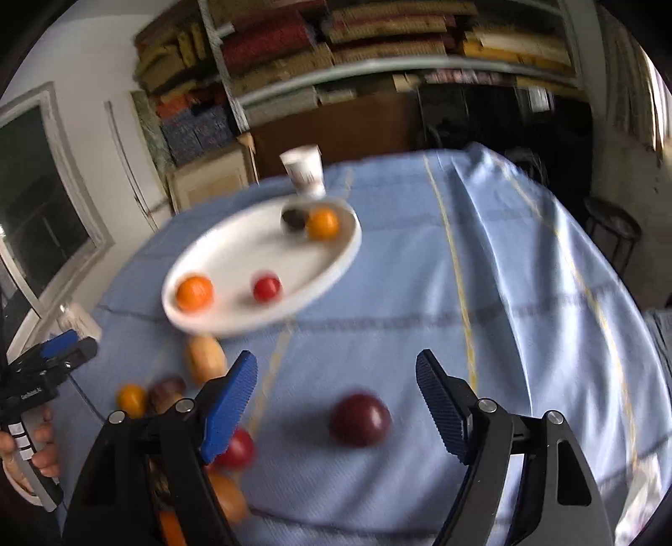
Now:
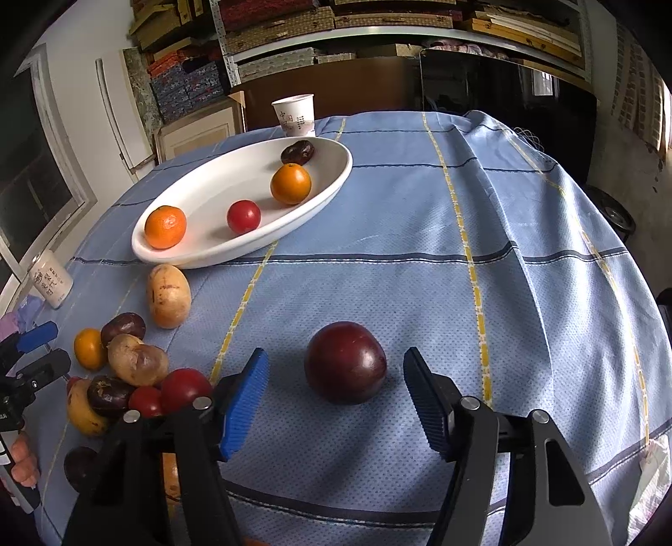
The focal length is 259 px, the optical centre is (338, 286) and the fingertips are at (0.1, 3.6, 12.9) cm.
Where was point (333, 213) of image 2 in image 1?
[345, 279]
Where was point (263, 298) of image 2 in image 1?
[289, 365]
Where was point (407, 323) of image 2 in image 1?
[409, 384]
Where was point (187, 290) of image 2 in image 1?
[223, 357]
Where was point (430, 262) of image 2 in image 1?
[430, 323]
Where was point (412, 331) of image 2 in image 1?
[413, 391]
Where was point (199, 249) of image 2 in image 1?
[229, 318]
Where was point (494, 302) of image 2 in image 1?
[485, 357]
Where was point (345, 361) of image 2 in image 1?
[359, 416]
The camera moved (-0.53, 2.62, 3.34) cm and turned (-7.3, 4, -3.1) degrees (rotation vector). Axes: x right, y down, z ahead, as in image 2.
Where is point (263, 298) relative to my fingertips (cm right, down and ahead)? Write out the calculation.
Match in image 1: (289, 365)
Lens distortion: too large to triangulate
Estimated depth ~ 17.6 cm
Right of the camera = (x - centre x) * depth / focal length = (263 - 338) * 17.6 / 259 = -5.1 cm
Down from the camera = (y - centre y) * depth / focal length = (298 - 286) * 17.6 / 259 = 0.8 cm
From the fingertips = (right, down, depth) - fingertips = (-5.1, 0.8, 17.6) - (0.1, 3.6, 12.9) = (-5.2, -2.8, 4.7) cm
Between the fingers? no
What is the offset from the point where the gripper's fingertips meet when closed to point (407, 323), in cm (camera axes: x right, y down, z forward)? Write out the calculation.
Match in image 1: (409, 384)
Lens distortion: too large to triangulate
Estimated depth ~ 14.8 cm
Right of the camera ~ 4.1 cm
Down from the camera ~ 2.2 cm
From the fingertips = (right, down, depth) - fingertips = (4.1, 2.2, 14.8) - (0.1, 3.6, 12.9) = (4.0, -1.4, 1.9) cm
Between the fingers? no
